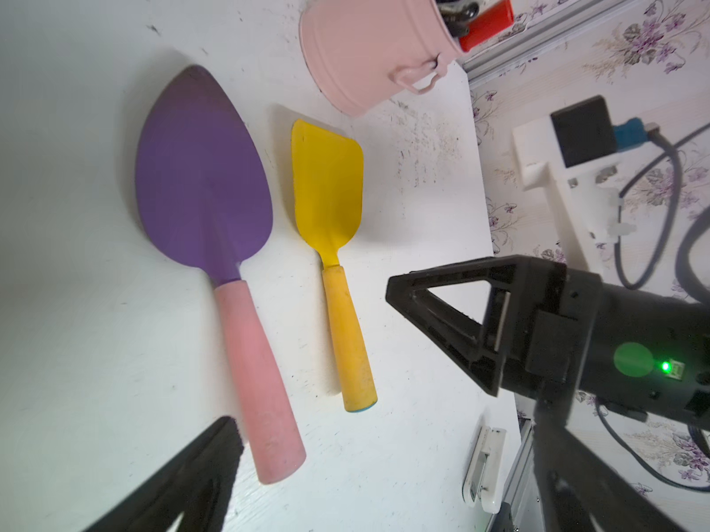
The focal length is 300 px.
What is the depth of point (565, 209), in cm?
15.7
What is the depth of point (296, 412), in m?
0.21
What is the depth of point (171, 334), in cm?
15.5
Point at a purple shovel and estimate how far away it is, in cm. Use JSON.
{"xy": [203, 193], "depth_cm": 17.0}
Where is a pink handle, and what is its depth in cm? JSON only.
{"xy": [265, 405], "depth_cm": 16.2}
